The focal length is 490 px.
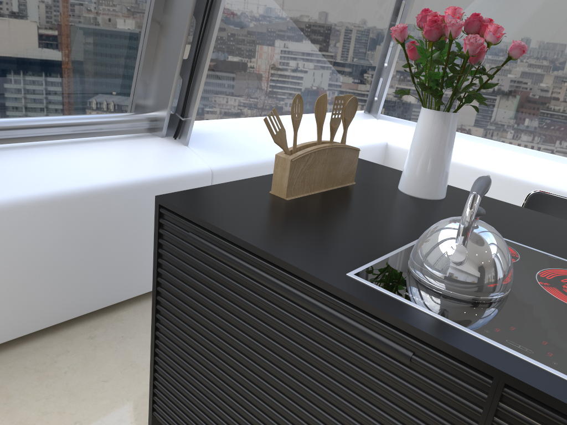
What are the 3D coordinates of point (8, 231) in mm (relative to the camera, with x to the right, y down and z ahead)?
(-1005, 70, 1791)

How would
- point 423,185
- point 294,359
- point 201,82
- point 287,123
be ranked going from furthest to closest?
point 287,123 > point 201,82 > point 423,185 > point 294,359

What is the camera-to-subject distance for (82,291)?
2112 millimetres

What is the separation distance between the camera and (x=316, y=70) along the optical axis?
346 cm

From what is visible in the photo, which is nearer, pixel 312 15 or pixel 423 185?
pixel 423 185

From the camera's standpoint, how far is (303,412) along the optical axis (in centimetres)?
112

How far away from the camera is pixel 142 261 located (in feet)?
7.54

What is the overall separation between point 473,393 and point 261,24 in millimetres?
2487

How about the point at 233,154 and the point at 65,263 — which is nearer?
the point at 65,263

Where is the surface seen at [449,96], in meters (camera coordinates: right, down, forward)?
(1.27, -0.89, 3.75)

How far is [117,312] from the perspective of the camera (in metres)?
2.30

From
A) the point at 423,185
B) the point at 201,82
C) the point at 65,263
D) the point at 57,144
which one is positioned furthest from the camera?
the point at 201,82

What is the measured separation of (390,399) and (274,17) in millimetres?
2461

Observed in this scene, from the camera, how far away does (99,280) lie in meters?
2.16

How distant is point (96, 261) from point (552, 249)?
173cm

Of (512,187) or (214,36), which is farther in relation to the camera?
(512,187)

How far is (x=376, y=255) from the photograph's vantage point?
1.15 m

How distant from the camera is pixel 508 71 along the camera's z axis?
11.1 ft

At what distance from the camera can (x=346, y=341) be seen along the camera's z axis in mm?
1003

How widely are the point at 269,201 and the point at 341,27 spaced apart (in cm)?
236

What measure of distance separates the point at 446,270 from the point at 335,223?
375mm

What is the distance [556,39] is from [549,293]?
2.64 m

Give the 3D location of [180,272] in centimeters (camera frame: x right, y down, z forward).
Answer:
(-28, 16, 134)
